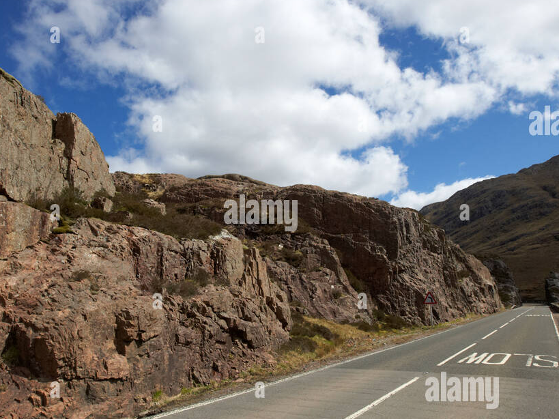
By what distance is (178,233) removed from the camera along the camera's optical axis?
52.5 feet

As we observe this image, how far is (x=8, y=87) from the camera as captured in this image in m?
13.1

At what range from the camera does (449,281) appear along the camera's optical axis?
4343 centimetres

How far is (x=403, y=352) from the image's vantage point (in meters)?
17.4

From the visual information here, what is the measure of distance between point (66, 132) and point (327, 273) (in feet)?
56.1

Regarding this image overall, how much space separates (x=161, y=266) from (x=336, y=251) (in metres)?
20.4

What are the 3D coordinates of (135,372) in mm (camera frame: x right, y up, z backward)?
(-3219, -3641, -9168)

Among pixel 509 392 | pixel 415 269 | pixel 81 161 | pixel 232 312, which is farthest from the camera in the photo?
pixel 415 269

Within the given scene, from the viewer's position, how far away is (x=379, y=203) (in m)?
35.8

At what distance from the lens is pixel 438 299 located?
3668cm

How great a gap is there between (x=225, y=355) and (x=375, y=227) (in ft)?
78.3

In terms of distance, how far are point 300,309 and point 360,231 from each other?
12745mm

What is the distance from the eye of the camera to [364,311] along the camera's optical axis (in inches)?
1088

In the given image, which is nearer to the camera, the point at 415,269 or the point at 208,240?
the point at 208,240

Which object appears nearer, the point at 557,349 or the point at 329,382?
the point at 329,382

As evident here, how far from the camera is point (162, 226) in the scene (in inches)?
635

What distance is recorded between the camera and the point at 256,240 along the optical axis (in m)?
28.9

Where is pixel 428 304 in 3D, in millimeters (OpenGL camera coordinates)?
(8682, -5587, -25108)

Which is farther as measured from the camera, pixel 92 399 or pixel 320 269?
pixel 320 269

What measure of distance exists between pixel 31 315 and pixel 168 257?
5674 mm

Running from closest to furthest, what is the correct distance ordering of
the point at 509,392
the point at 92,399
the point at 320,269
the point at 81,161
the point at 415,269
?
the point at 92,399 < the point at 509,392 < the point at 81,161 < the point at 320,269 < the point at 415,269

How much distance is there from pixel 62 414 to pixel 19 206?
5378mm

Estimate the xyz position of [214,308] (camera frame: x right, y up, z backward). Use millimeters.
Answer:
(-2020, -3099, -13012)
